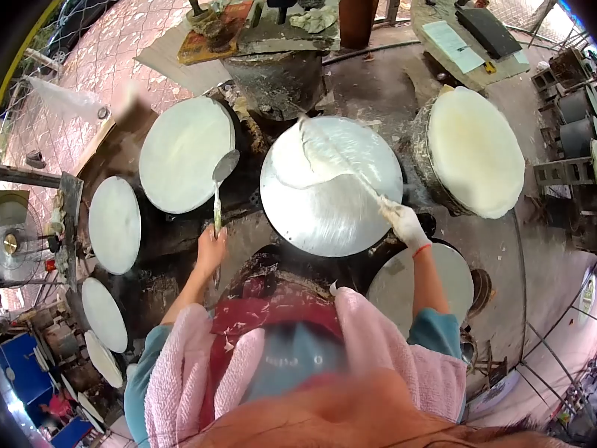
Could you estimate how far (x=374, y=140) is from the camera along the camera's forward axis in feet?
1.94

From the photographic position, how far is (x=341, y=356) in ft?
0.77

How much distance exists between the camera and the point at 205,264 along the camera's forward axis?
0.46 metres

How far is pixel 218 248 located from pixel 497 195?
70.6cm

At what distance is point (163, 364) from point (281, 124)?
1.25m

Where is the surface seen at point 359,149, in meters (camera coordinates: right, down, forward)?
(0.163, -0.204, 0.589)

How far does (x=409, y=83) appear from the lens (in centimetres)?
132.4

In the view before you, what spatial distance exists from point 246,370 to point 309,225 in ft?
1.48

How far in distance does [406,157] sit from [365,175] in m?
0.30

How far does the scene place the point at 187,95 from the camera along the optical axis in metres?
1.50

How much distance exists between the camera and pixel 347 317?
30.5cm

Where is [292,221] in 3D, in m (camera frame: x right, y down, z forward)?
(-0.017, -0.007, 0.614)

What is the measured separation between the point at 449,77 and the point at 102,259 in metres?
2.09

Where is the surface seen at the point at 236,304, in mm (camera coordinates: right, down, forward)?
(-102, 129, 346)

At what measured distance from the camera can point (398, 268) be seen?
597 mm

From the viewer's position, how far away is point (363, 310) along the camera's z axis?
1.049 ft

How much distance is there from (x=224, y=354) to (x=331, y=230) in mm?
443

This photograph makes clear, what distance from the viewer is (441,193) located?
0.56 m
